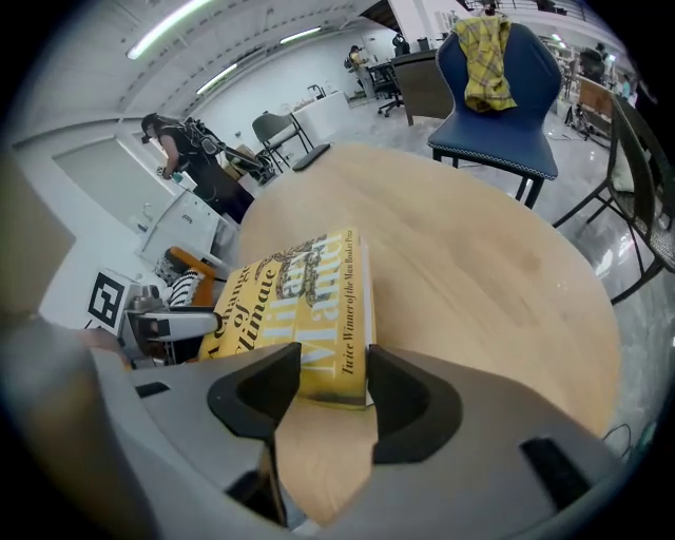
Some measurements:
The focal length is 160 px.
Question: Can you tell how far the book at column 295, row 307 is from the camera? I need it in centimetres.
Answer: 12.5 centimetres.

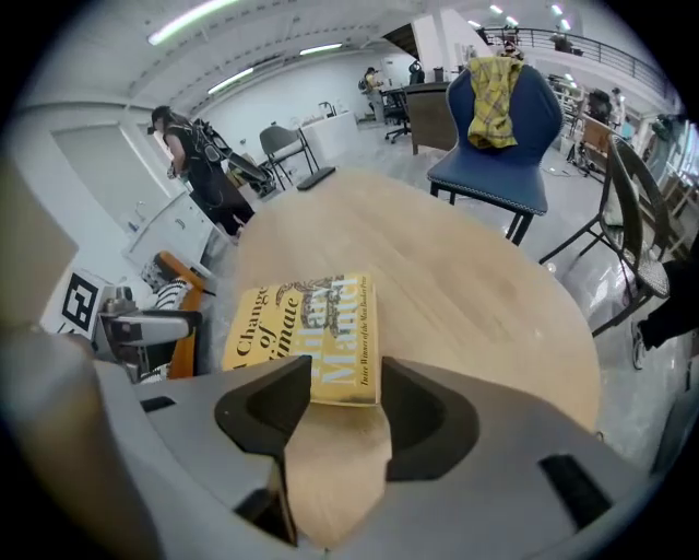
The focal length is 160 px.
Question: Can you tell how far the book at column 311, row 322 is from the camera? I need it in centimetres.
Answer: 20.3 centimetres.

